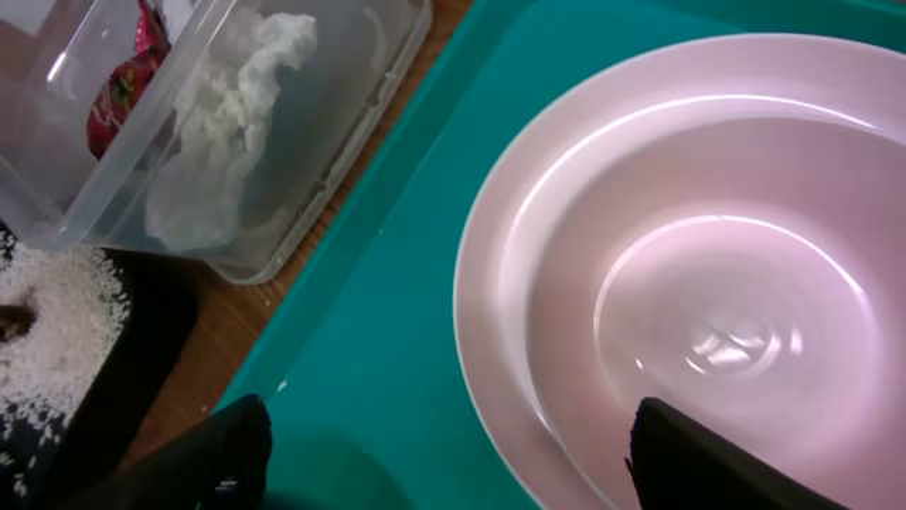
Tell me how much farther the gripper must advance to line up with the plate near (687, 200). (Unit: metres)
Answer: 0.100 m
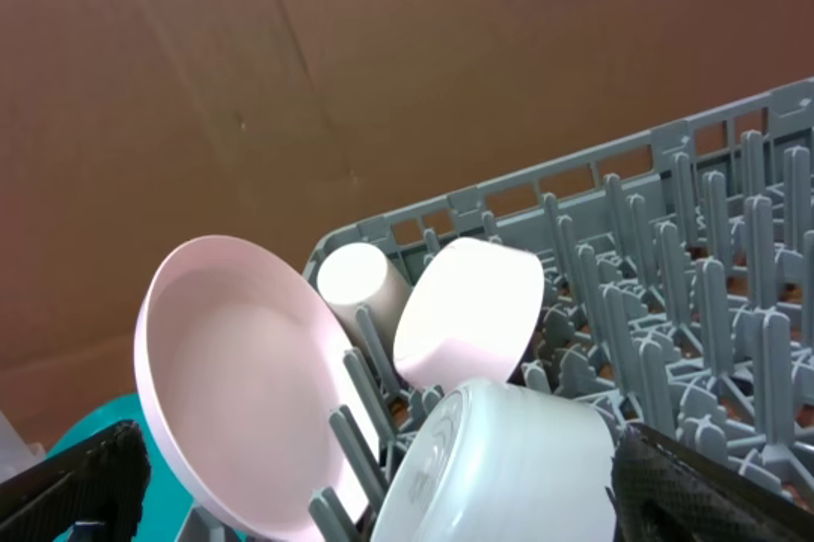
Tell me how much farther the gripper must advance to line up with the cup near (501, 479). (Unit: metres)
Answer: 0.065 m
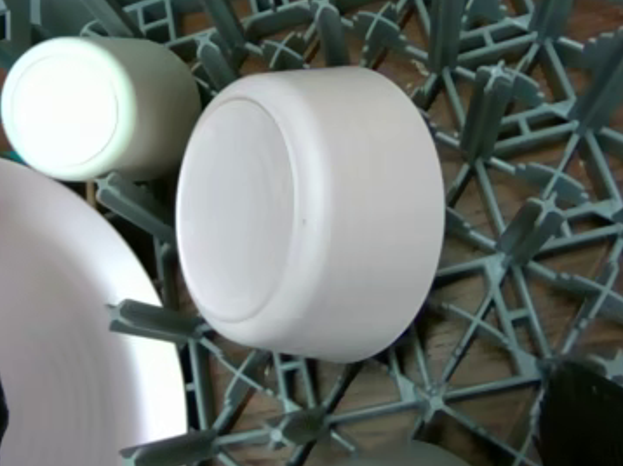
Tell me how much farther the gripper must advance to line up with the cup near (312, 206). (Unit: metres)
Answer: 0.093 m
